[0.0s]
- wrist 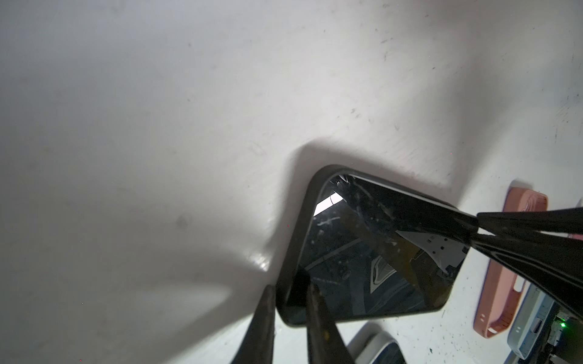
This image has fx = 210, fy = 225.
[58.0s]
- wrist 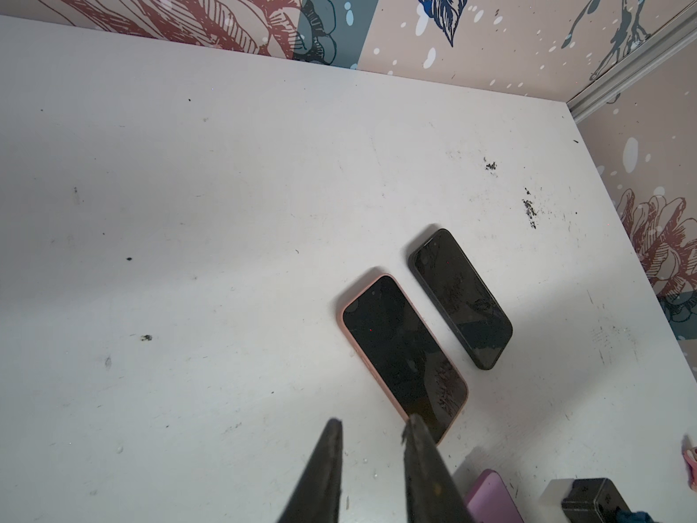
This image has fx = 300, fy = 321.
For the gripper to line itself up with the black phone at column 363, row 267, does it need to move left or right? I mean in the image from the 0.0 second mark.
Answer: right
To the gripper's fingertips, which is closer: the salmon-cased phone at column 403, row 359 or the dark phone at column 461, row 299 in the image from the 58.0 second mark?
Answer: the salmon-cased phone
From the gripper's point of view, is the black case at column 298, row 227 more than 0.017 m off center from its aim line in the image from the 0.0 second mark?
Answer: yes
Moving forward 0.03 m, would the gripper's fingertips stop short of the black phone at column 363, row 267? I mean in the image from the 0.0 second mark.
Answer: no
